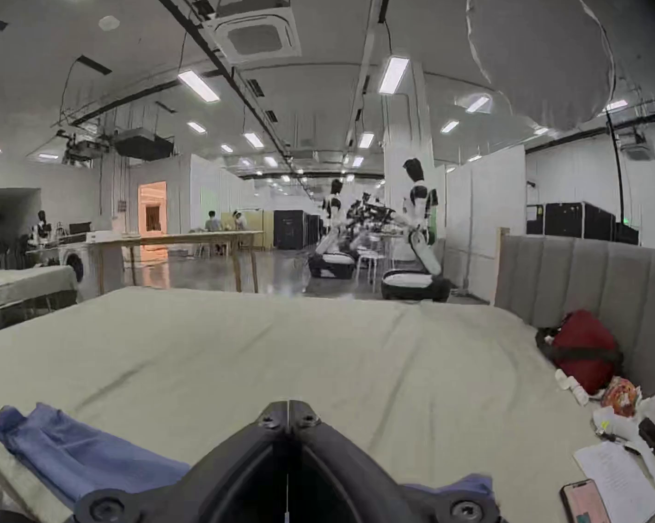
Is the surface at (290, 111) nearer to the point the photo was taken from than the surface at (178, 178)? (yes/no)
no
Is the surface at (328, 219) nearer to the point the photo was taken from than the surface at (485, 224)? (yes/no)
no
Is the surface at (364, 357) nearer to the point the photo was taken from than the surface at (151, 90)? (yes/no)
yes
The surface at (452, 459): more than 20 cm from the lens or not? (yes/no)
yes
